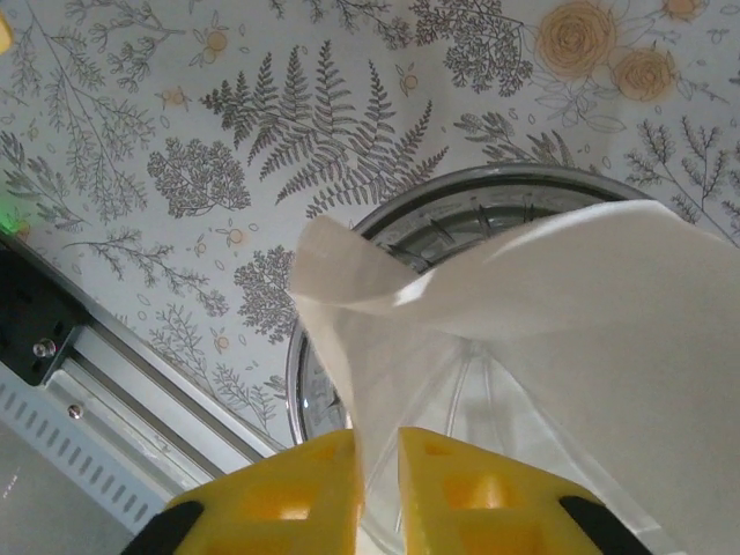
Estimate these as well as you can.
How far should I advance the hand so its fingertips are level with the dripper near 463,191? Report lengths in m. A rough figure will do. Digits only. 0.03
Sideways, where's the dripper near 463,191 compared to the fingertips? Report lengths in m. A rough figure will do. Digits only. Count right as positive. 0.02
Gripper-frame vertical error to the dripper near 463,191? Report lengths in m. A rough figure will do. Digits only. Use signs: + is up. 0.05
